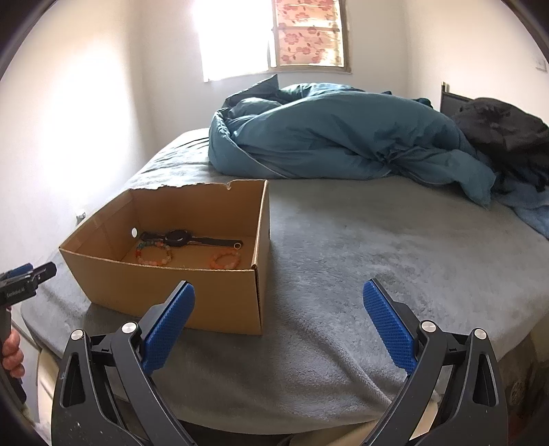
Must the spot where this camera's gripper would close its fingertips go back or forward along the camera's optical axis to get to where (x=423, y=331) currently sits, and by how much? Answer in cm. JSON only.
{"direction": "back", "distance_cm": 7.1}

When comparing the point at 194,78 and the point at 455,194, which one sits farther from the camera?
the point at 194,78

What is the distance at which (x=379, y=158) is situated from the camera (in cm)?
65.7

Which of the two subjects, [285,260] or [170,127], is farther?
[170,127]

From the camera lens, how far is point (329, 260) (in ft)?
1.091

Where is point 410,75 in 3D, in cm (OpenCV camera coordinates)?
(133.3, -152.9, 142.0)

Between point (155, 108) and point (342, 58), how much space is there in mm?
1972

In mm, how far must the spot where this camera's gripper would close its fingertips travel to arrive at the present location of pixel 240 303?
80

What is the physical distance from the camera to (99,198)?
1.167 meters

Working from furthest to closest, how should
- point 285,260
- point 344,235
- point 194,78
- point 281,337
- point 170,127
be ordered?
1. point 170,127
2. point 194,78
3. point 344,235
4. point 285,260
5. point 281,337

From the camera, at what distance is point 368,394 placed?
0.143 meters

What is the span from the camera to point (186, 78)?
1.538m

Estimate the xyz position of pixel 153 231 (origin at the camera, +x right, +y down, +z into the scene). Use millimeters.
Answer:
(-275, 11, 403)

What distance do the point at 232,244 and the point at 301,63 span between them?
2.048m

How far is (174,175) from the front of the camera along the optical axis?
0.707 meters

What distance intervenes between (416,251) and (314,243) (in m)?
0.200

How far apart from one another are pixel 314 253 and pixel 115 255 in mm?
375

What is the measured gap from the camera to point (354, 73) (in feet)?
5.104

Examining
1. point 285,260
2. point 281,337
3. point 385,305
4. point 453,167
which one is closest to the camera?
point 385,305

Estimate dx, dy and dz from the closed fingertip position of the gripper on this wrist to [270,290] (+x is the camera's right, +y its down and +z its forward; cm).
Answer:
(-1.4, 5.3, 15.5)

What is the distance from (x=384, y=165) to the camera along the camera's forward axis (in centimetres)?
67.8

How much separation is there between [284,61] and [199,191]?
6.474 ft

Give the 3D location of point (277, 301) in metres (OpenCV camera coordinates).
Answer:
(-0.003, 0.100, 0.267)

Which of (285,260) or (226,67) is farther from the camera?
(226,67)

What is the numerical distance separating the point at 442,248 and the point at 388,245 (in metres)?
0.129

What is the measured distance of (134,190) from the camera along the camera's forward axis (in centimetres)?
35.2

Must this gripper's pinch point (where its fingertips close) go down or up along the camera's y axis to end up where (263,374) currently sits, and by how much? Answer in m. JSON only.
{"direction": "down", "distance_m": 0.118}
